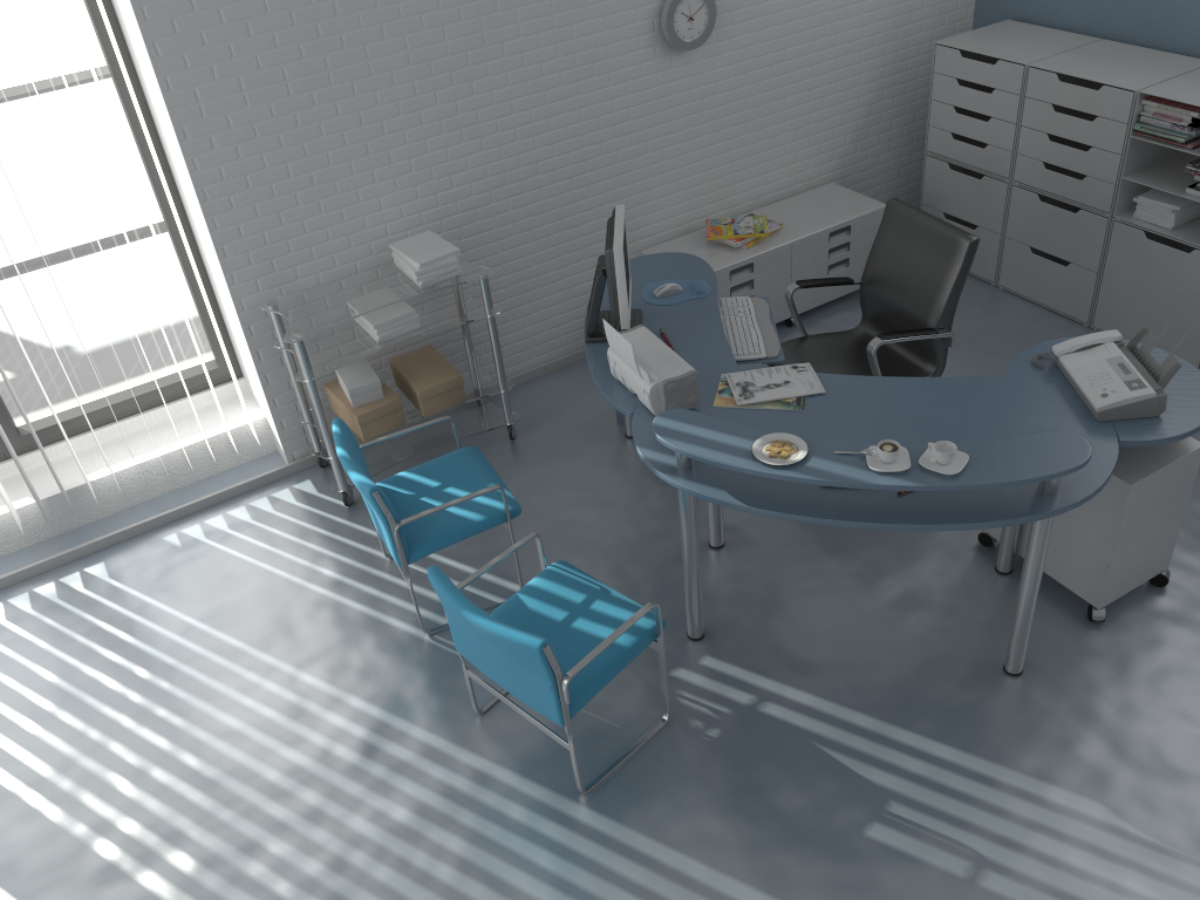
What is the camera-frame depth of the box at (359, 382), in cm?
439.9
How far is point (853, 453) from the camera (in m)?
2.950
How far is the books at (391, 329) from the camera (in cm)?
435.8
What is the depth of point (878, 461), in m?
2.912
